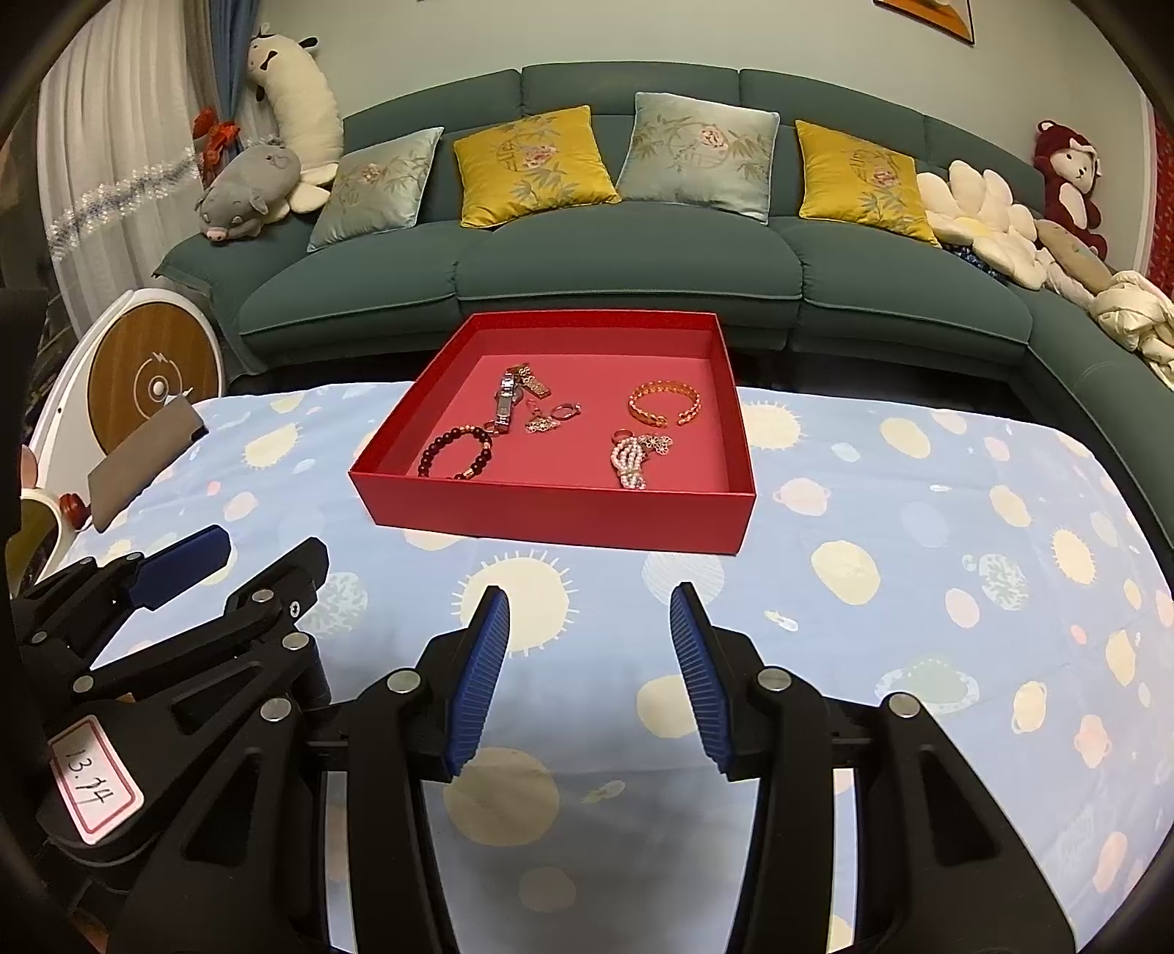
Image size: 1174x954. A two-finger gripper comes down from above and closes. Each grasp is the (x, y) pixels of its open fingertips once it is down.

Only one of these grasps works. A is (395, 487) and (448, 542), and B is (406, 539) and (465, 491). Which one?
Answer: B

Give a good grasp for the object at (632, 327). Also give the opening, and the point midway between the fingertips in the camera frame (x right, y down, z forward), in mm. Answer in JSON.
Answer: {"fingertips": [[702, 410], [751, 416]], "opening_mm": 36, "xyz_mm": [103, -46, 320]}

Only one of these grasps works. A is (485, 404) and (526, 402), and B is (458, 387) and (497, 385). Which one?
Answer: A

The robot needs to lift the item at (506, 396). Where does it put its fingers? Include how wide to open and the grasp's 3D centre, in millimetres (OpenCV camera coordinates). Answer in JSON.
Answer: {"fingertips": [[484, 397], [527, 397]], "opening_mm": 38, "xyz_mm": [-70, -67, 379]}

